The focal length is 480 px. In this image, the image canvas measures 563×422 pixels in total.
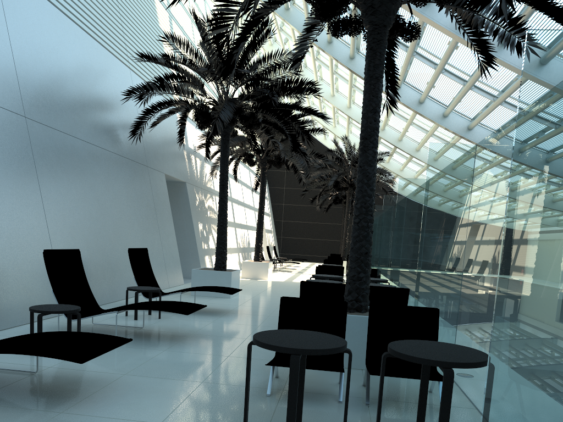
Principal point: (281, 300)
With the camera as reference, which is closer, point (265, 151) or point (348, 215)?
point (265, 151)

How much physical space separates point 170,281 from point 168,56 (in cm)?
574

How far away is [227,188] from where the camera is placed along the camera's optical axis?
12.0 metres

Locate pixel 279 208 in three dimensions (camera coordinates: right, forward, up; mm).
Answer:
(-187, 36310, 6945)

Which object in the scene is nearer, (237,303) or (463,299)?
(463,299)

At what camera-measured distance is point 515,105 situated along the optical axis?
13.6 meters

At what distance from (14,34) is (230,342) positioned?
6.25m

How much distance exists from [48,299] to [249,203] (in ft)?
67.1

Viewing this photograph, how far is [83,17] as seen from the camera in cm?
1038

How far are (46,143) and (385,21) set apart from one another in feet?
19.5

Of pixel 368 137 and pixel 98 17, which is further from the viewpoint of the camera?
pixel 98 17

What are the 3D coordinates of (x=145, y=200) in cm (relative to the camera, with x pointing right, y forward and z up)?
(-349, 1228, 255)

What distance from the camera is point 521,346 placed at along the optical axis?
8.89ft

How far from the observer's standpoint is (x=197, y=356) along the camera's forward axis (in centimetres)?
584

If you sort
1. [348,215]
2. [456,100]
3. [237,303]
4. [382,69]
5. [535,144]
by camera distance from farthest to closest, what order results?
[348,215]
[456,100]
[237,303]
[382,69]
[535,144]

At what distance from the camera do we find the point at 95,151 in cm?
1001

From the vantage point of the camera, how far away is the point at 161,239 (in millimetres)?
12997

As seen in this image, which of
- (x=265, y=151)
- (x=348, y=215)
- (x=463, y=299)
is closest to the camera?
(x=463, y=299)

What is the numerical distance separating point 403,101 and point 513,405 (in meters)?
16.2

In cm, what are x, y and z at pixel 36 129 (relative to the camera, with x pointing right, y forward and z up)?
(-412, 807, 287)

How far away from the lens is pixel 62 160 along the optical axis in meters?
8.75

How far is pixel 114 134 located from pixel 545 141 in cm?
1040

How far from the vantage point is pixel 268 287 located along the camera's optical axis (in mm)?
15082
